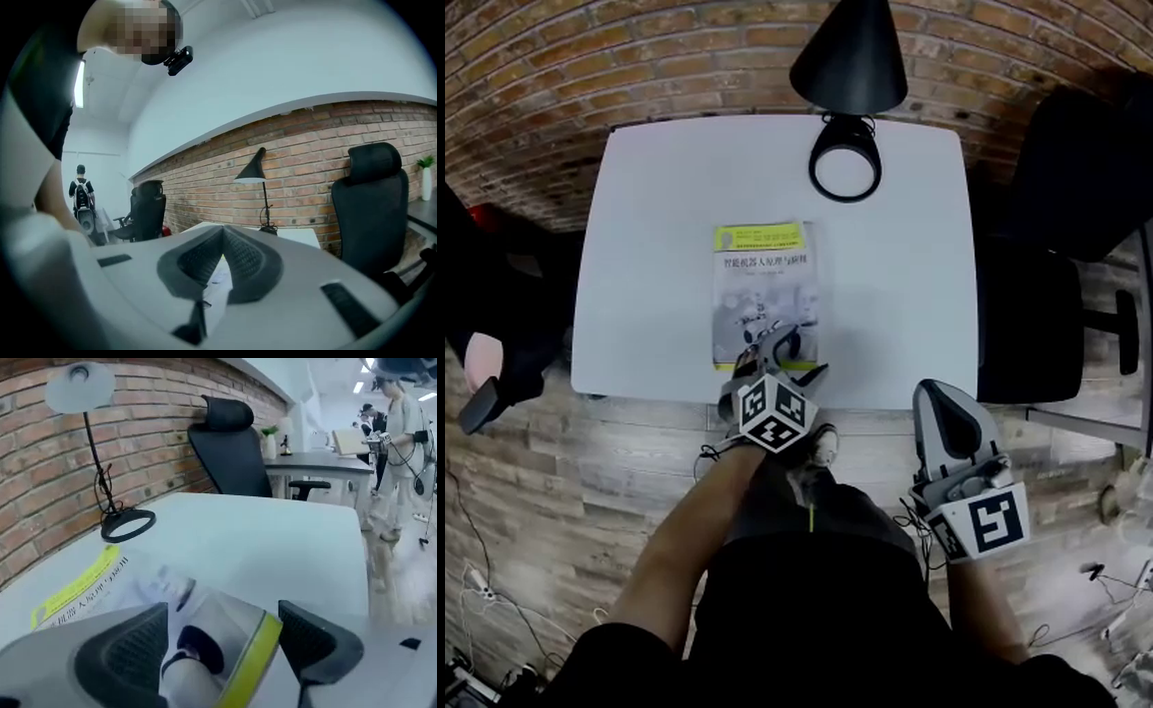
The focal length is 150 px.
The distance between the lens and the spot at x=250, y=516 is 31.4 cm.
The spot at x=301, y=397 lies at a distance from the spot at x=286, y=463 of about 157.9 cm.
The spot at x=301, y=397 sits 145.3 cm from the camera.
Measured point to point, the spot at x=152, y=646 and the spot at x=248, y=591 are 11.7 cm apart.
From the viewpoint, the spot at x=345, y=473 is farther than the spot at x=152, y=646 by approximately 59.4 cm.
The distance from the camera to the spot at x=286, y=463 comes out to 89.7 cm.
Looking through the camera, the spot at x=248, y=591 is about 16.2 cm away.
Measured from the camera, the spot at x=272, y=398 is 122.8 cm away.
